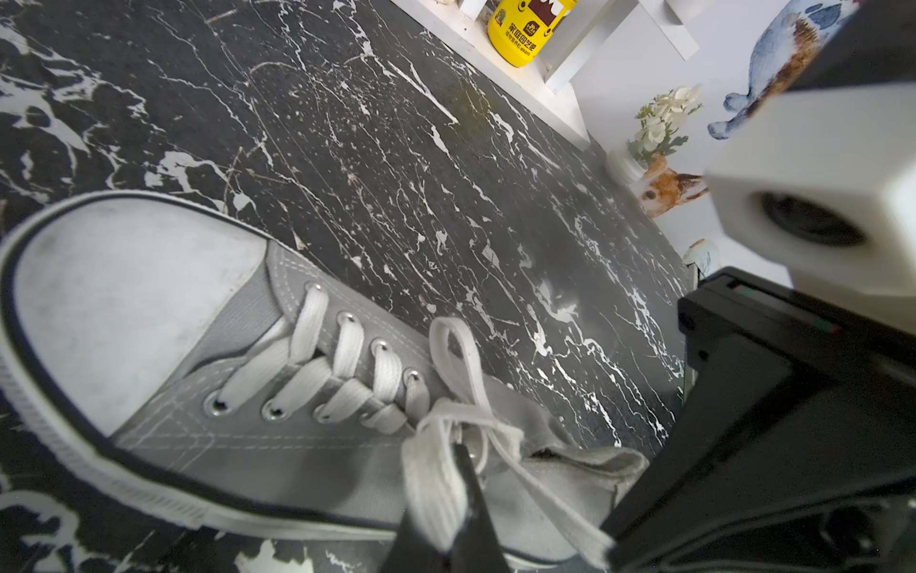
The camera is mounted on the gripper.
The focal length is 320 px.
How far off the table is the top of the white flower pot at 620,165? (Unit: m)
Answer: 0.037
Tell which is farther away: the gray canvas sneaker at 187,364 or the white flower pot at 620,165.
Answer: white flower pot
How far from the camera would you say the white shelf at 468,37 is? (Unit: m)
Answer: 0.374
